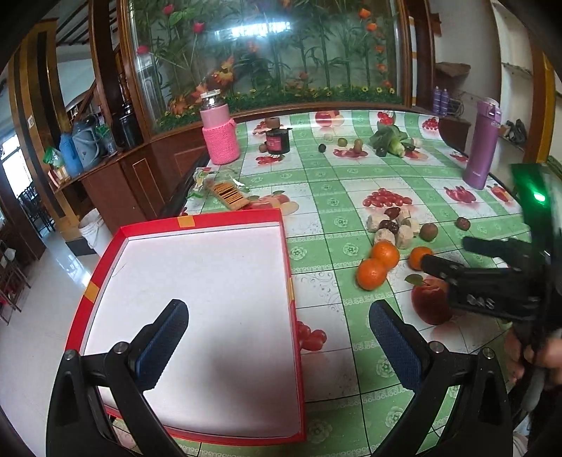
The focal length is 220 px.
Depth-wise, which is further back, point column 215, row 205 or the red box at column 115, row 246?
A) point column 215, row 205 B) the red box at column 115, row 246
A)
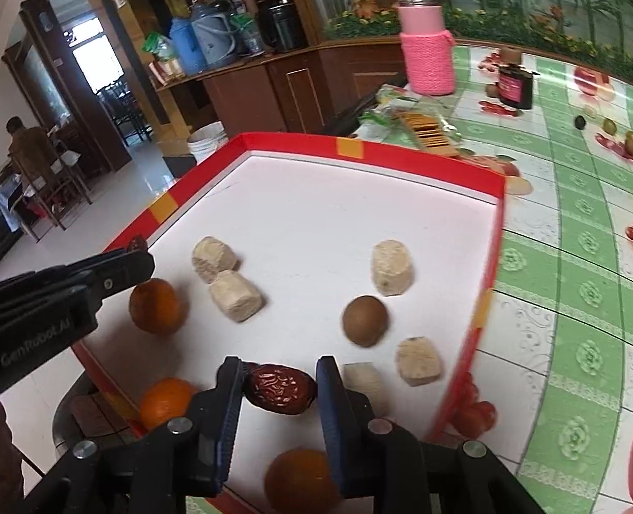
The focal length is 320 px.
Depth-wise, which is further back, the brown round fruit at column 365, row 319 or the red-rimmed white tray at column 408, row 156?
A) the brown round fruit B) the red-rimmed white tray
B)
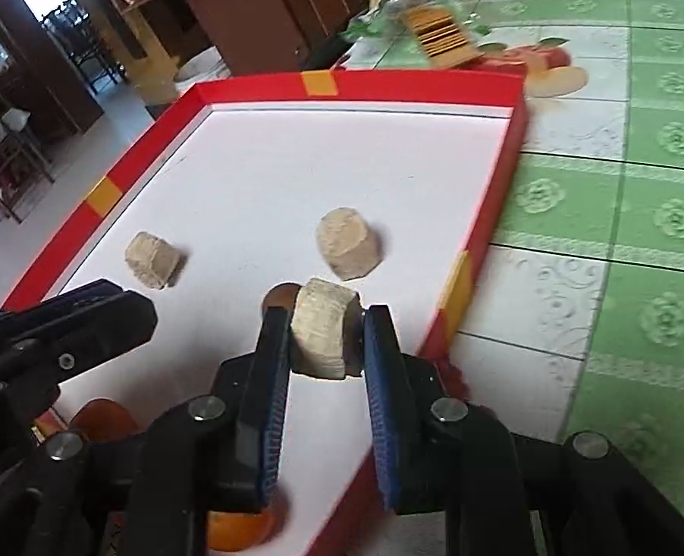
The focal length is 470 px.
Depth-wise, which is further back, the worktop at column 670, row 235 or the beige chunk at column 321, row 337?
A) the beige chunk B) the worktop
B)
